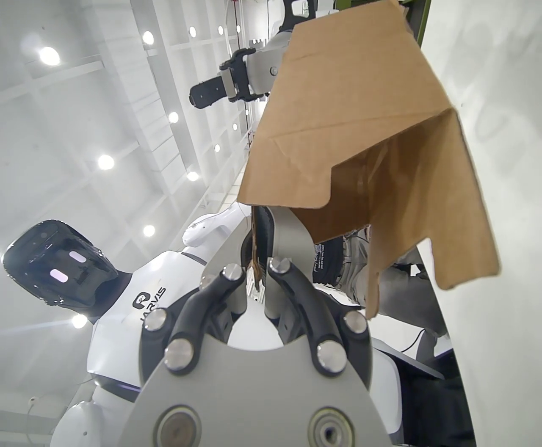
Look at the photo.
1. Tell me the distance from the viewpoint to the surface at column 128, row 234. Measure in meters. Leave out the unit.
4.05
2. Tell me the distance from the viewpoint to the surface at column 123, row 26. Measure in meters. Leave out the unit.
3.16
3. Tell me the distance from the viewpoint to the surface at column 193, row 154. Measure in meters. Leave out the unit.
5.08
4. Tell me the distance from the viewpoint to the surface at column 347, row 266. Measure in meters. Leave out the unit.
0.86
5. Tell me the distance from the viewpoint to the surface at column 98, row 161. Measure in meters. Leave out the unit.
3.43
